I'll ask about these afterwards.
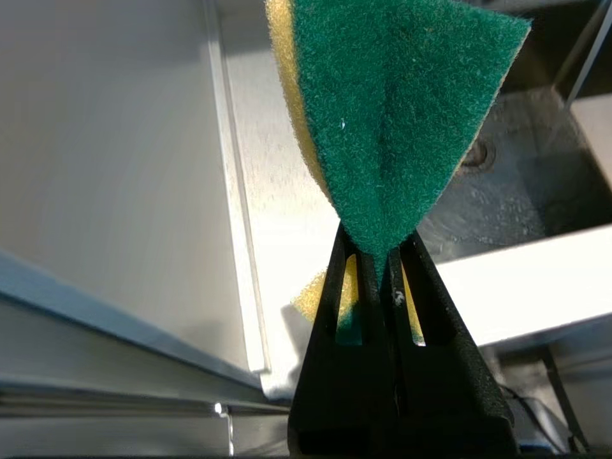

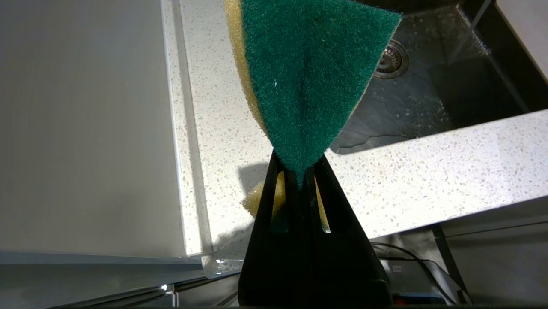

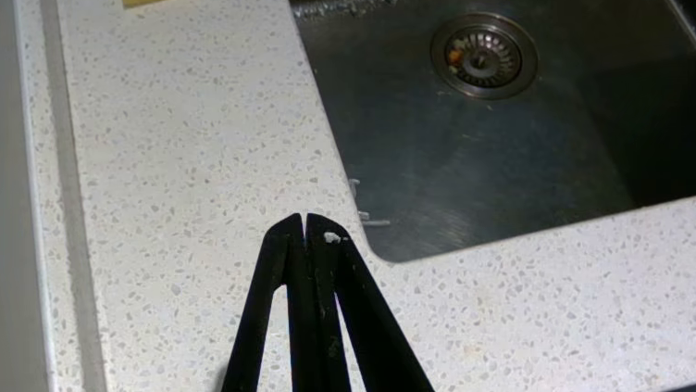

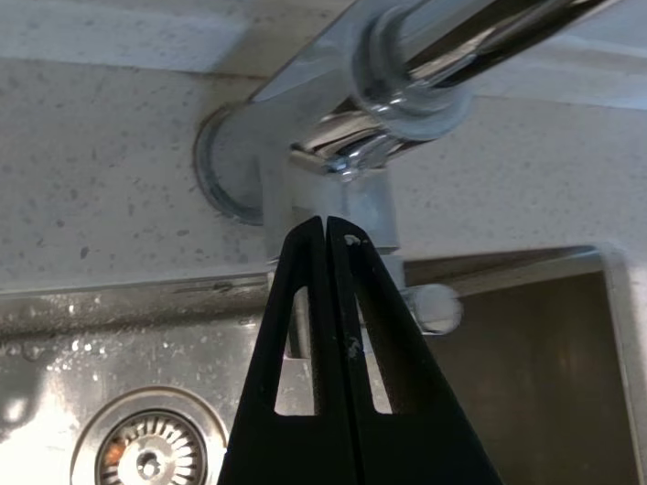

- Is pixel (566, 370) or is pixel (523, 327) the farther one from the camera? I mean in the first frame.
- pixel (566, 370)
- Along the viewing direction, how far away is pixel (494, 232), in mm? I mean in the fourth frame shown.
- 329 millimeters
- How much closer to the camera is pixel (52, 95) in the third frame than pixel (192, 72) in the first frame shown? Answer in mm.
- 154 millimeters
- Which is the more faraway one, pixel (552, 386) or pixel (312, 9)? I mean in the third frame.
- pixel (312, 9)
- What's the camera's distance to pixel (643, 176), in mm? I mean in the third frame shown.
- 647 millimeters
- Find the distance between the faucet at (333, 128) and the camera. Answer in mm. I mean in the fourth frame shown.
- 151 millimeters
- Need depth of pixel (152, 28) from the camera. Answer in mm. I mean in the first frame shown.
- 366 millimeters
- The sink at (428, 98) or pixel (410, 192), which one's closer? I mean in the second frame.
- pixel (410, 192)
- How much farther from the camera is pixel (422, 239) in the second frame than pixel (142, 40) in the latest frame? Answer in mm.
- 889 millimeters
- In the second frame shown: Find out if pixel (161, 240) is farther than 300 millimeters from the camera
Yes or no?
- no
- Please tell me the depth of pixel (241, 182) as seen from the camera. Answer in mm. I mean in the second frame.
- 316 millimeters
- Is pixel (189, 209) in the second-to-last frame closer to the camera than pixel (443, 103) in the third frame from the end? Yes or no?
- yes
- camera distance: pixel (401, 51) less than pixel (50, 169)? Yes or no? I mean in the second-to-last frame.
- no
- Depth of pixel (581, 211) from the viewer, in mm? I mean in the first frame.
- 713 millimeters
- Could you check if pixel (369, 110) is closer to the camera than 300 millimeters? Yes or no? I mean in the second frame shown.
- no
